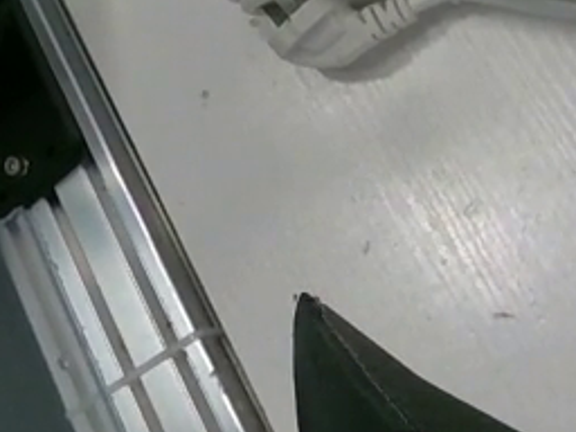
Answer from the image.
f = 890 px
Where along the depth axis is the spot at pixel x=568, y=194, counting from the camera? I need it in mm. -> 330 mm
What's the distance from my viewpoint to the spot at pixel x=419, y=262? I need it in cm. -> 35.4 cm
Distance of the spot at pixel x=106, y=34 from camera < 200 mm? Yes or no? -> No
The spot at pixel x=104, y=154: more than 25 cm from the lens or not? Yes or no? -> Yes
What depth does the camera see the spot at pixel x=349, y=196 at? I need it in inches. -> 14.6 in
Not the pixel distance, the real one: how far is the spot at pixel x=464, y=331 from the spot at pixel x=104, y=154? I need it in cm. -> 19.1 cm
